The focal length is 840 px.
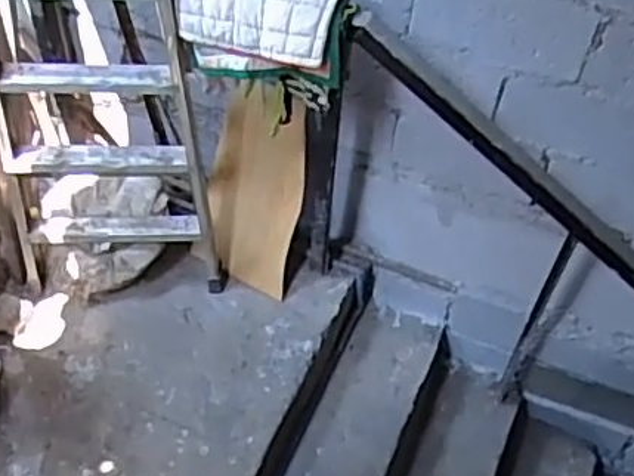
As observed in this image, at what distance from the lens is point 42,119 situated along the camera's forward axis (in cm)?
237.0

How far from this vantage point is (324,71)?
1.740 metres

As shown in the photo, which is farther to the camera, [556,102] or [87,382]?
[87,382]

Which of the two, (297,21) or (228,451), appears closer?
(297,21)

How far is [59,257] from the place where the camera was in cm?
233.7

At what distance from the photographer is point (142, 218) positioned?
229.6cm

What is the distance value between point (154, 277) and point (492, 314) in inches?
39.22

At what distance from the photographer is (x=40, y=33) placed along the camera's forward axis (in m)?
2.118

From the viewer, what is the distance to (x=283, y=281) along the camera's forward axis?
238.1 cm

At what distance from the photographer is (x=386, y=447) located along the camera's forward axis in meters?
2.385

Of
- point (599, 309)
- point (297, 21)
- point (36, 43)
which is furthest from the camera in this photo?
point (599, 309)

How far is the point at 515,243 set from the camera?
2.301 meters

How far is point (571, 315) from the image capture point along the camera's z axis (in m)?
2.396

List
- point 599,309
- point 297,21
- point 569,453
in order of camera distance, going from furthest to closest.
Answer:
point 569,453 > point 599,309 > point 297,21

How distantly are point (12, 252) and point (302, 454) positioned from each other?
986 mm

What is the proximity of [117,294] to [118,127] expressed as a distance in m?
0.513

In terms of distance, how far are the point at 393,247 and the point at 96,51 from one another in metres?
1.028

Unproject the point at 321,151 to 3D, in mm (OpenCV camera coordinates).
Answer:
(11, -221, 2152)

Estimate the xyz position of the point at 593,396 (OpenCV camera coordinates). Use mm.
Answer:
(840, 483, 2599)

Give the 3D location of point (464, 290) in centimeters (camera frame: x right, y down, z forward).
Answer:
(43.3, 15.4, 249.1)

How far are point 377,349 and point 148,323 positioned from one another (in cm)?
69.4

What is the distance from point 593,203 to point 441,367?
0.793 m

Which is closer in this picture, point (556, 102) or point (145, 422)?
point (556, 102)
